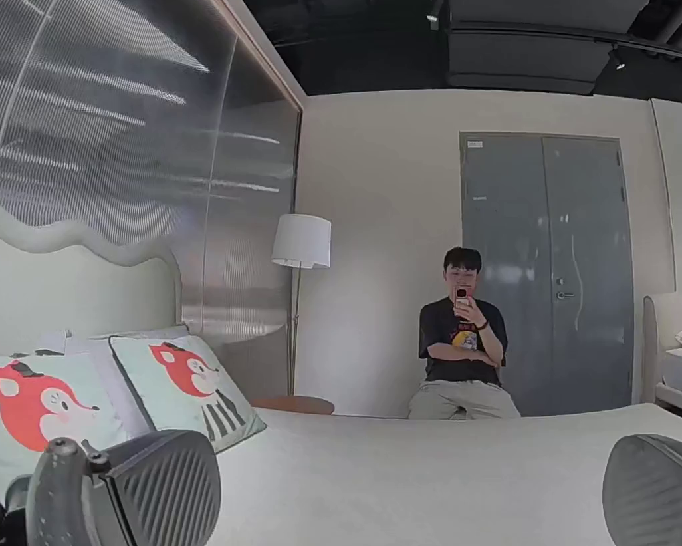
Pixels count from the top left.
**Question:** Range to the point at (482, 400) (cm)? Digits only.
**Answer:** 145.5

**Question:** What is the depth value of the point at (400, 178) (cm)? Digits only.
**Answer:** 296.2

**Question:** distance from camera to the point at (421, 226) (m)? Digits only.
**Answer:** 2.888

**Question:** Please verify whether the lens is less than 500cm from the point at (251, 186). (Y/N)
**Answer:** Y

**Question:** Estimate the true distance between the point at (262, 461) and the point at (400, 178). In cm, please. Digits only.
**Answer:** 248.7

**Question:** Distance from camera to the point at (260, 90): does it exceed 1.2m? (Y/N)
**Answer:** Y

